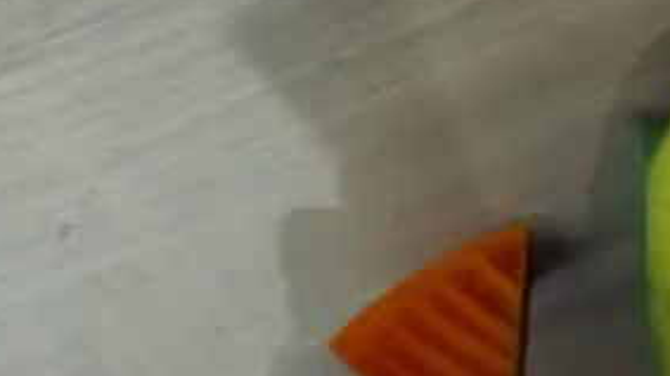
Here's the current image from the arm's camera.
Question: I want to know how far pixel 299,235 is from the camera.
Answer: 7.3 inches

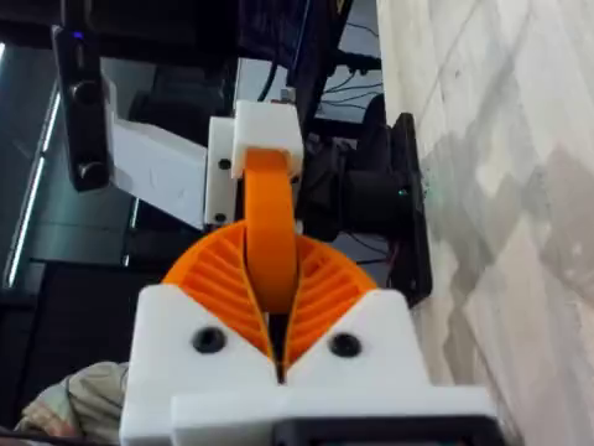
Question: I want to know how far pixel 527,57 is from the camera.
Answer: 11.6 inches

